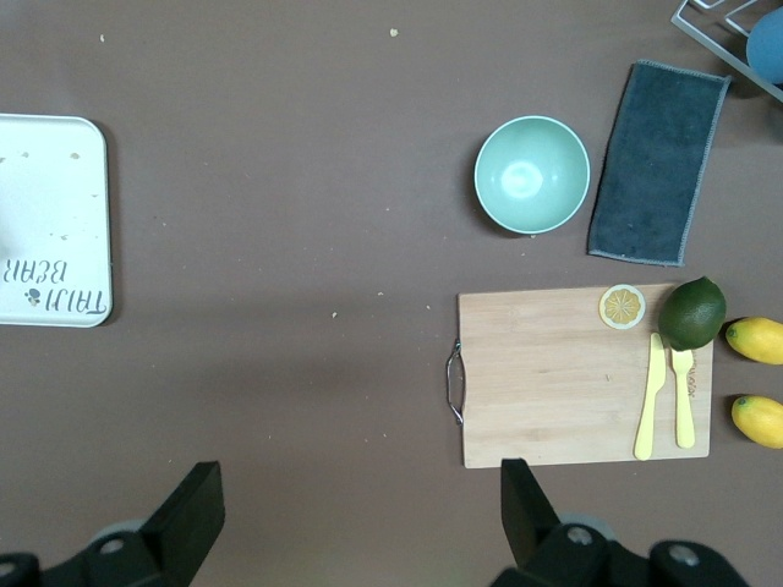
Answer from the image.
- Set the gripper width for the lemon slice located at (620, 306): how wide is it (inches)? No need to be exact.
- Somewhere near 2 in.
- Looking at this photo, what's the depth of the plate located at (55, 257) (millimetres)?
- 611 mm, roughly.
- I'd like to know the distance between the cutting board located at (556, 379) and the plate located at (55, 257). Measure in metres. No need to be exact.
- Roughly 0.67 m in a straight line.
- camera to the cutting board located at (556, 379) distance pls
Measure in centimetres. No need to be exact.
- Roughly 61 cm.
